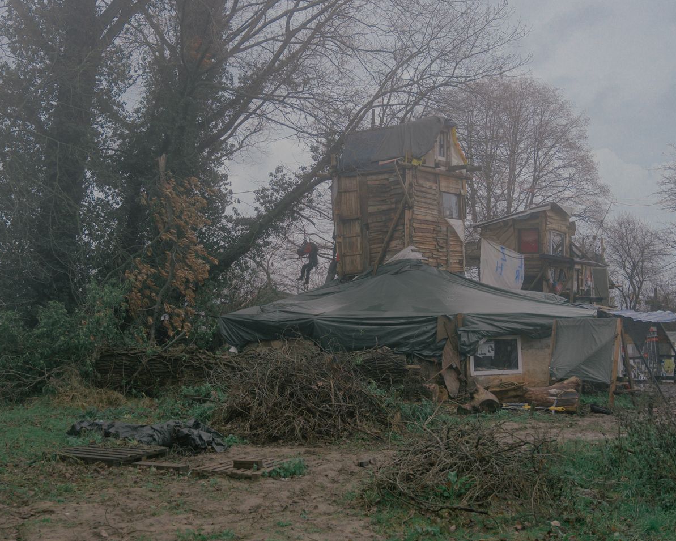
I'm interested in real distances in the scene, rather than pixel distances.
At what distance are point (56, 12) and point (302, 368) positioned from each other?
11699 mm

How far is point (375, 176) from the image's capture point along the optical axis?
20.8 meters

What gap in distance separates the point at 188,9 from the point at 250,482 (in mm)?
14111

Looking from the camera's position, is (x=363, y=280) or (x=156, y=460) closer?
(x=156, y=460)

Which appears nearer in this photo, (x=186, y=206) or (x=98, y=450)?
(x=98, y=450)

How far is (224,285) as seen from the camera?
2035cm

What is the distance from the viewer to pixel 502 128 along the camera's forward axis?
3581 centimetres

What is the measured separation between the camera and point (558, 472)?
6889 mm

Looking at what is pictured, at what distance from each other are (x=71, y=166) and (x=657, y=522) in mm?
14440

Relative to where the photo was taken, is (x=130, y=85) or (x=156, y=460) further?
(x=130, y=85)

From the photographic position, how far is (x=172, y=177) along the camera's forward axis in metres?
17.7

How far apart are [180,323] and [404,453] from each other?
11.6m

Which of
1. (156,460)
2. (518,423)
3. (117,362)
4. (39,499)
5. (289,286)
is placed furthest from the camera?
(289,286)

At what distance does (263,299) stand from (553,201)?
19.4m

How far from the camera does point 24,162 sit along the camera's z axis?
48.9 feet

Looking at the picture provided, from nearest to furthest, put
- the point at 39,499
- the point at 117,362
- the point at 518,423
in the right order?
the point at 39,499, the point at 518,423, the point at 117,362

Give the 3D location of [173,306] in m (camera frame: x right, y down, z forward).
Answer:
(-4.09, 0.88, 18.12)

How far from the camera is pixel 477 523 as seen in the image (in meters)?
5.91

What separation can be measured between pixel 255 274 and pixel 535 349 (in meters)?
9.32

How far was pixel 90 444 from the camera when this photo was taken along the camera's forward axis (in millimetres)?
9178

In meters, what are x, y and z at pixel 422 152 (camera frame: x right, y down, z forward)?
(2.47, -3.46, 20.69)

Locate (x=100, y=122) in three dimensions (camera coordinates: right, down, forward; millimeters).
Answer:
(-5734, -3589, 17407)

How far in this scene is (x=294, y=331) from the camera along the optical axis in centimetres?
1675
